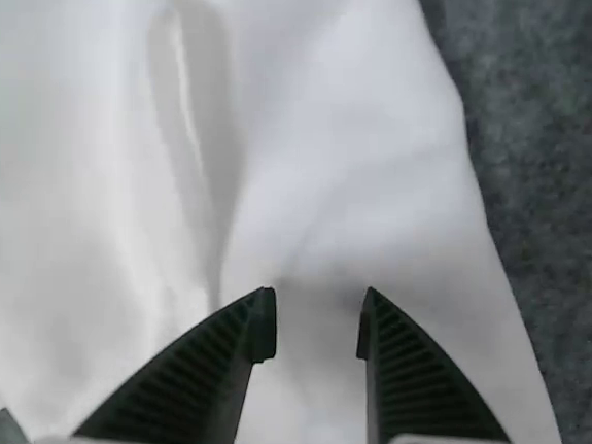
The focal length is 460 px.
What's the depth to the spot at [324, 128]?
a. 8.2 cm b. 11.8 cm
Answer: b. 11.8 cm
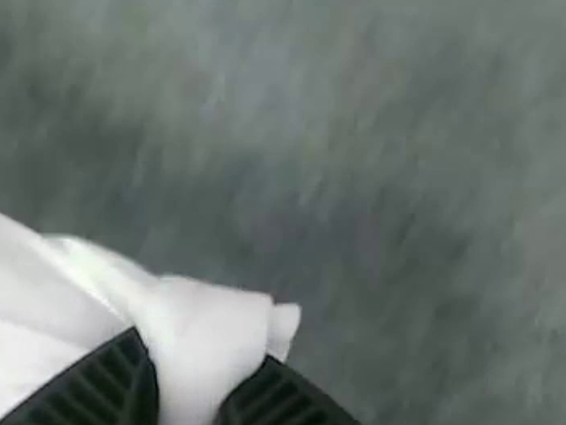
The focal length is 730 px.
What's the depth to the spot at [358, 176]?
a. 22.1 cm b. 12.7 cm
Answer: a. 22.1 cm
